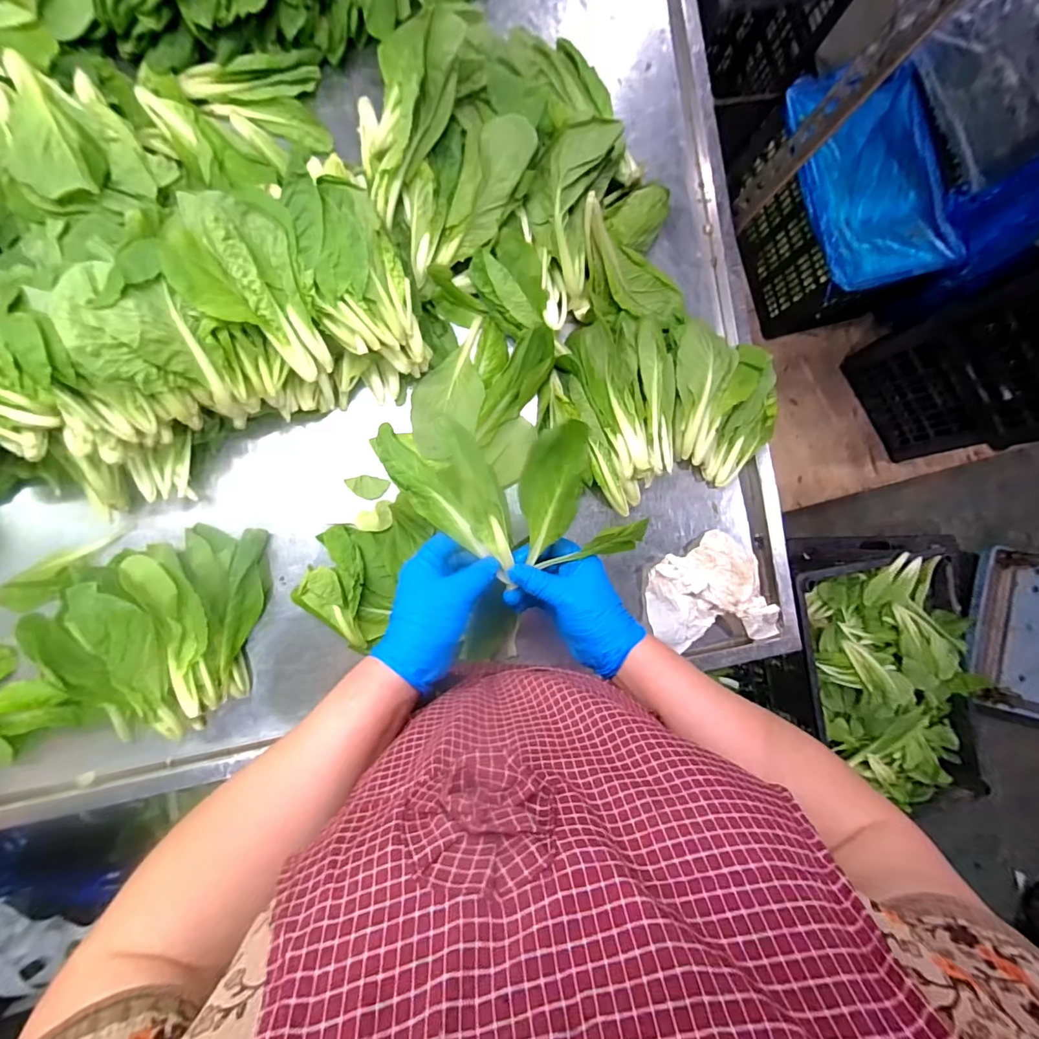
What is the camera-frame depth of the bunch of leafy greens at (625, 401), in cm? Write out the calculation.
Edges: (577, 327), (639, 501)
Physical size across the line of sight ≈ 21.2 cm
Size in the image = √((639 − 577)² + (501 − 327)²) = 185 px
Focal length ≈ 480 px
Depth = focal length × physical size / size in the image = 480 × 21.2 / 185 = 55.0 cm
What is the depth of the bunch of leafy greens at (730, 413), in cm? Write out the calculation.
Edges: (708, 326), (711, 485)
Physical size across the line of sight ≈ 18.8 cm
Size in the image = √((711 − 708)² + (485 − 326)²) = 159 px
Depth = focal length × physical size / size in the image = 480 × 18.8 / 159 = 56.8 cm
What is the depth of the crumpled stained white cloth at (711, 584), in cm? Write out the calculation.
Edges: (645, 606), (779, 607)
Physical size across the line of sight ≈ 16.0 cm
Size in the image = √((779 − 645)² + (607 − 606)²) = 134 px
Depth = focal length × physical size / size in the image = 480 × 16.0 / 134 = 57.3 cm
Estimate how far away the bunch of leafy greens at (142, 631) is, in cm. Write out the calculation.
Edges: (17, 623), (257, 623)
Physical size across the line of sight ≈ 23.7 cm
Size in the image = 257 − 17 = 240 px
Depth = focal length × physical size / size in the image = 480 × 23.7 / 240 = 47.4 cm
